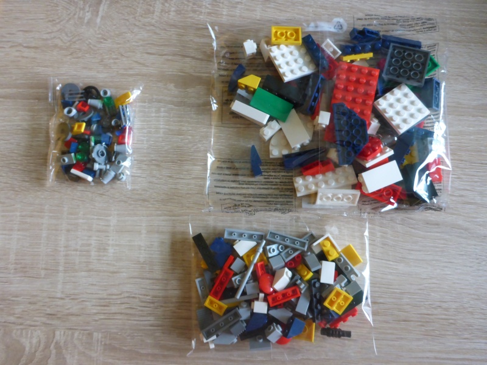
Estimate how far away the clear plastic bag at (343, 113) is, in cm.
31.7
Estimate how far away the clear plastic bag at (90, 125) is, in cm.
32.1
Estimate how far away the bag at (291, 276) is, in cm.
29.9
